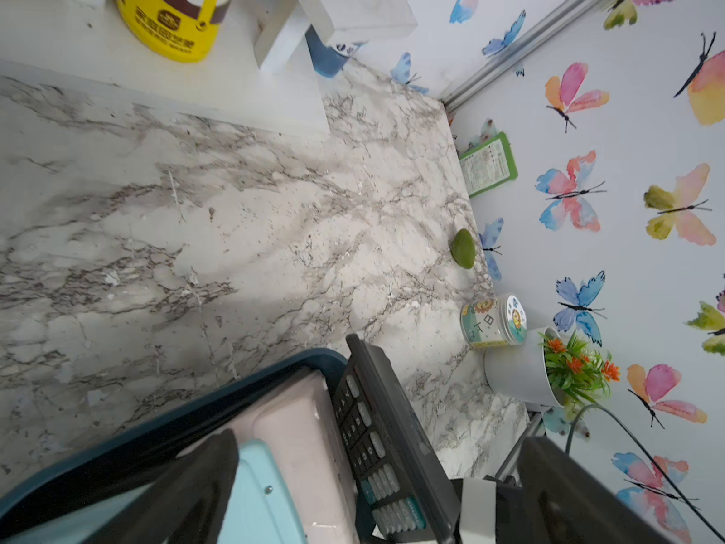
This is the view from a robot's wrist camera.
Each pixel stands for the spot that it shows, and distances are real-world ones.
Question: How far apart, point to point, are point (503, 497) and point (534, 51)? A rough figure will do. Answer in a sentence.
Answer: Point (503, 497) and point (534, 51) are 76 centimetres apart.

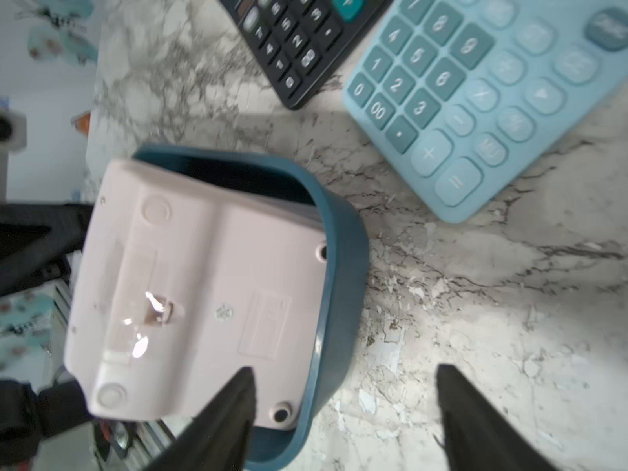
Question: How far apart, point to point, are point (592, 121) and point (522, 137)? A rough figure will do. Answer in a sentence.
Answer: Point (592, 121) and point (522, 137) are 4 centimetres apart.

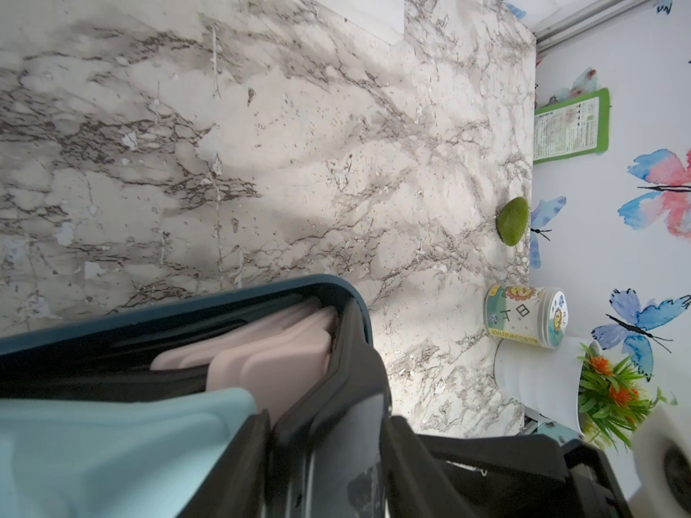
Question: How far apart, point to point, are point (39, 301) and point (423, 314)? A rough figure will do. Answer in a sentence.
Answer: Point (39, 301) and point (423, 314) are 36 centimetres apart.

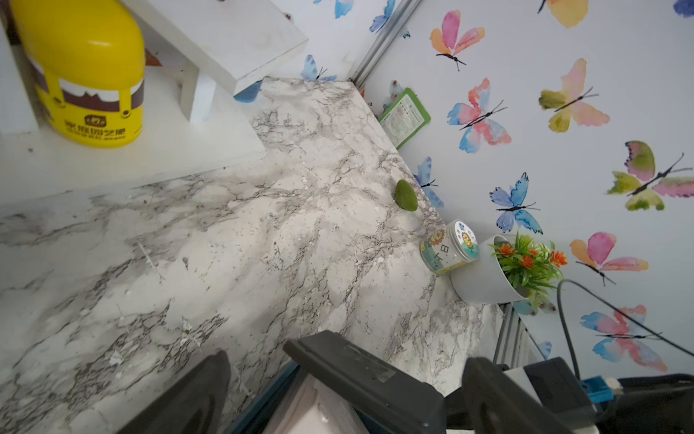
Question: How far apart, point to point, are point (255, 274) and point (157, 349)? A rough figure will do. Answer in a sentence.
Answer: Point (255, 274) and point (157, 349) are 12 centimetres apart.

